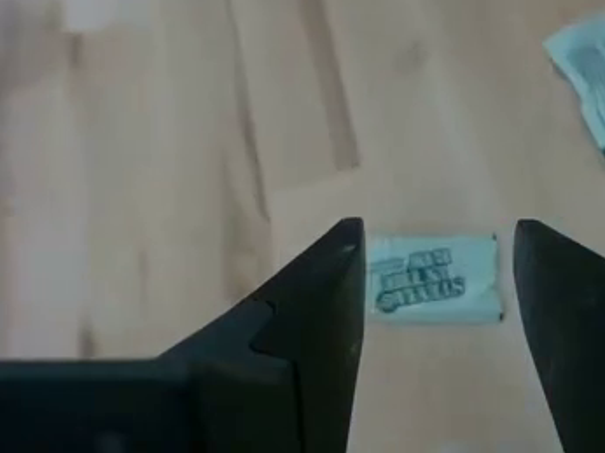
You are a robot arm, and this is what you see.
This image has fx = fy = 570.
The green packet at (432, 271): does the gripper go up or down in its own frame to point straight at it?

Down.

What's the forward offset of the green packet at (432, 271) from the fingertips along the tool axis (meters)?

0.087 m.

